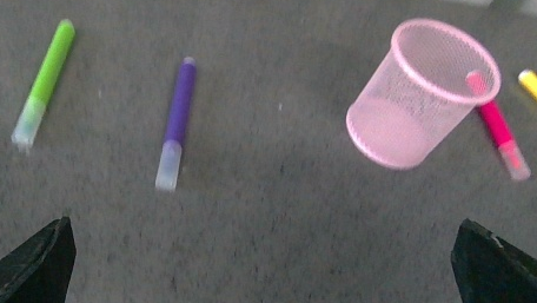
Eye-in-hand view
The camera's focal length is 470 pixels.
Operator: How much lateral travel brings the tool tip in line with the cup seen at x=419, y=94, in millimeters? Number only. Use signs: + is right.
Robot: 143
Operator: How much distance separates the camera from the cup seen at x=419, y=94, in millimeters? Number only.
Robot: 348
